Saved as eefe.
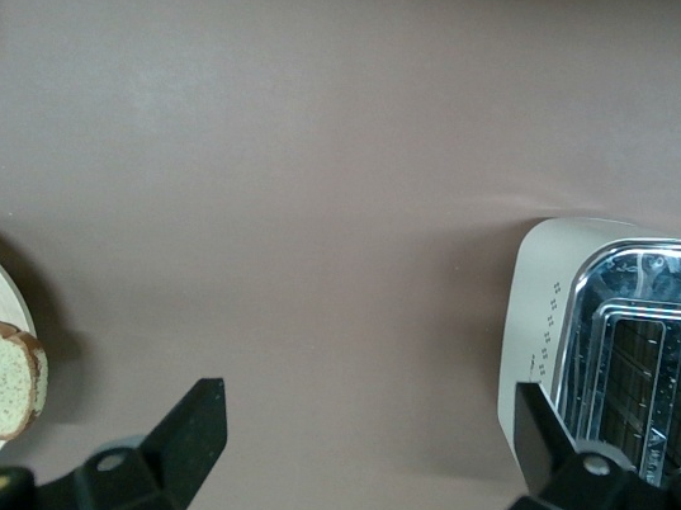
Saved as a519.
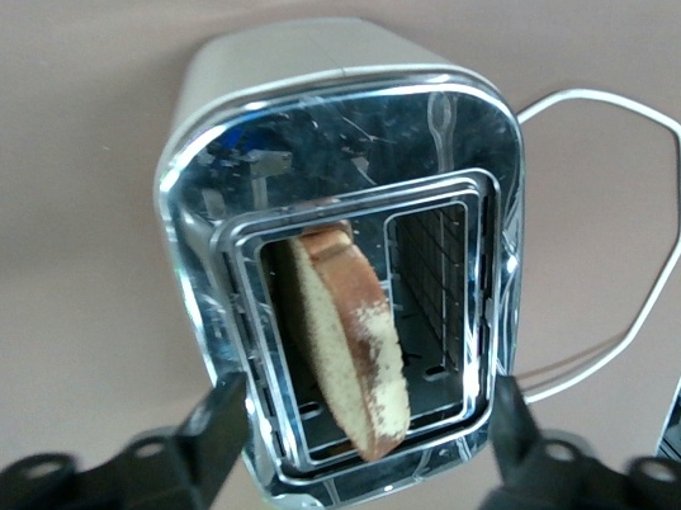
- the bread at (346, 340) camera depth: 0.176 m.
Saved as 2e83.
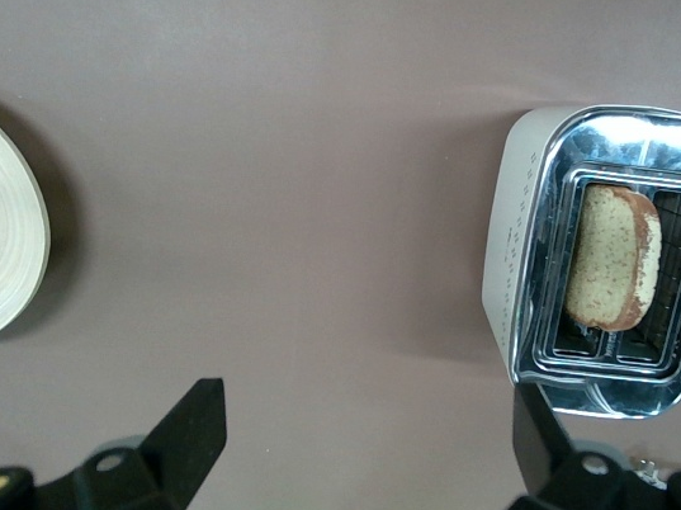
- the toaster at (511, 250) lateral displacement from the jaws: Right by 0.101 m.
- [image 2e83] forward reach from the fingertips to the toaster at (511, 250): 0.249 m.
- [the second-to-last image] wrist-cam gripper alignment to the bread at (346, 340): Left by 0.010 m and up by 0.013 m.
